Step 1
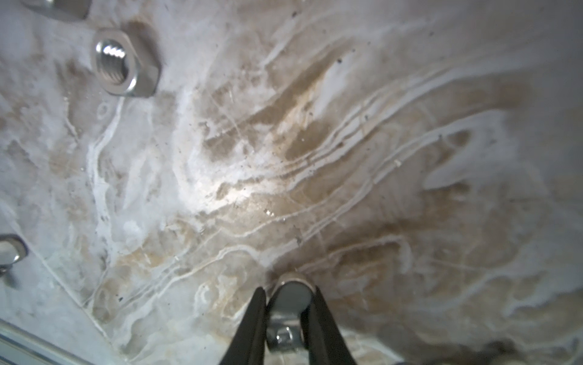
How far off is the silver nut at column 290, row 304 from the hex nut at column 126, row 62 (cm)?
11.3

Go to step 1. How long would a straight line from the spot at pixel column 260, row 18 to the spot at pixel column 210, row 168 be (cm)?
5.7

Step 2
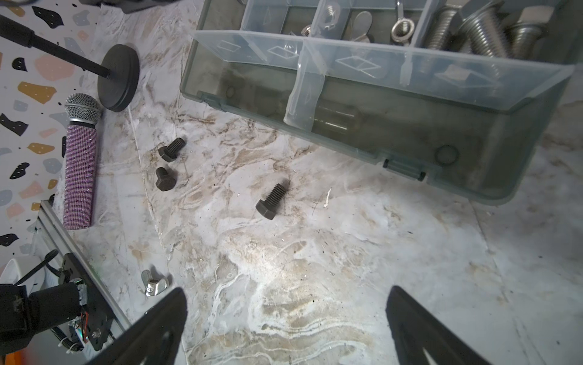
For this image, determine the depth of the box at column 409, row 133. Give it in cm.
17.3

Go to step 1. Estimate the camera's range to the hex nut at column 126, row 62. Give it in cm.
8.2

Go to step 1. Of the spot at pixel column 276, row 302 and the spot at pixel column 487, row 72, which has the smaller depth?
spot at pixel column 487, row 72

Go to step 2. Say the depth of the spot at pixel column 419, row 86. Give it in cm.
15.9

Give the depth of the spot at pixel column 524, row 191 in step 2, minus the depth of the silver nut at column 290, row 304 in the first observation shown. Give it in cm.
5.7

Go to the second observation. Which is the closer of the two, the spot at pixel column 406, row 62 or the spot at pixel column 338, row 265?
spot at pixel column 406, row 62

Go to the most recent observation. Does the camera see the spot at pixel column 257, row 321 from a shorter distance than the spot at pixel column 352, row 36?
no

